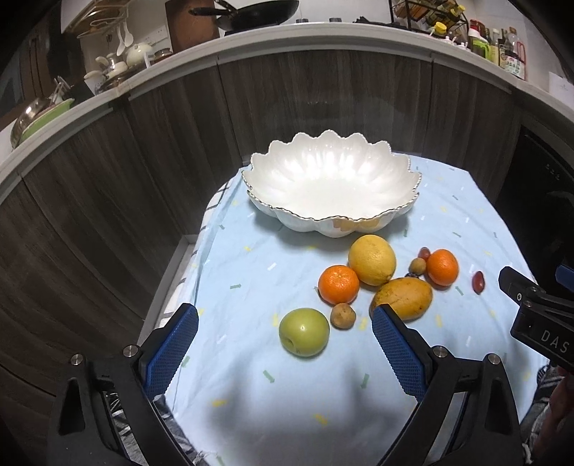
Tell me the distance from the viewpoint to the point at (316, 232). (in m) About 0.315 m
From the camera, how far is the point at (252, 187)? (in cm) About 31.7 cm
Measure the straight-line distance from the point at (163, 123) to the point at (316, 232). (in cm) About 62.7 cm
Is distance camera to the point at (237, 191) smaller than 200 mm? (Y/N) N
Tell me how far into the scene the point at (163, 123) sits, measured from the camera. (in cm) About 55.8 cm
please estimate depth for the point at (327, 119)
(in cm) About 53.8 cm
